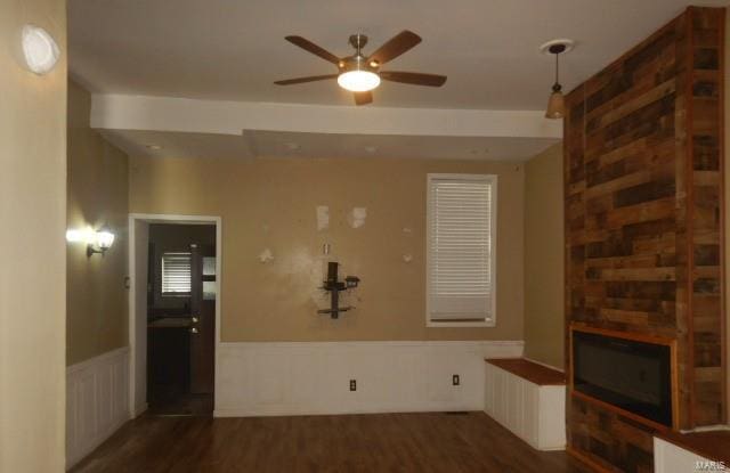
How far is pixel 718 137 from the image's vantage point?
3.15 meters

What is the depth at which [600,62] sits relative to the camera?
12.9 ft

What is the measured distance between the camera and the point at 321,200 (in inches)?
239

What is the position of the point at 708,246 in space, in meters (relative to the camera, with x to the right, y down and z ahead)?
(2.14, 0.06, 3.14)

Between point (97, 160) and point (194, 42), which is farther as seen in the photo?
point (97, 160)

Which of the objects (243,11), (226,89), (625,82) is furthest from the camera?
(226,89)

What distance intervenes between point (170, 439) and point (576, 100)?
198 inches

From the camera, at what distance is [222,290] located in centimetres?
590

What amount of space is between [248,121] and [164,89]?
2.55ft

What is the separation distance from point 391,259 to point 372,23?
325 centimetres

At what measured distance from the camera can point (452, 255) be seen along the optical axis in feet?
20.4

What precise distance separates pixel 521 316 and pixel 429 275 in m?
1.25

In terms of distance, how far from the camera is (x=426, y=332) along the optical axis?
20.0ft

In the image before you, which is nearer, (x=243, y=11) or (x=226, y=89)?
(x=243, y=11)

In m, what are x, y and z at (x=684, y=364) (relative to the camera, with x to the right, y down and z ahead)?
(2.00, 0.80, 3.15)

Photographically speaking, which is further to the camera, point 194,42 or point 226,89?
point 226,89

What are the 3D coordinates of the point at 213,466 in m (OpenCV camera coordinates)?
(-1.30, 1.98, 4.34)

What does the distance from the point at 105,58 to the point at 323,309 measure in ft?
11.2

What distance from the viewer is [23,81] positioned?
1.67 m

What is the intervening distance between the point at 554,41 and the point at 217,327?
4.52 m

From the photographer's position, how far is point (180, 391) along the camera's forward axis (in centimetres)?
671

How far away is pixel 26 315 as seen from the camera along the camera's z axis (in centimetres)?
169

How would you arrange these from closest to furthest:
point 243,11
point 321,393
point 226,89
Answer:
1. point 243,11
2. point 226,89
3. point 321,393
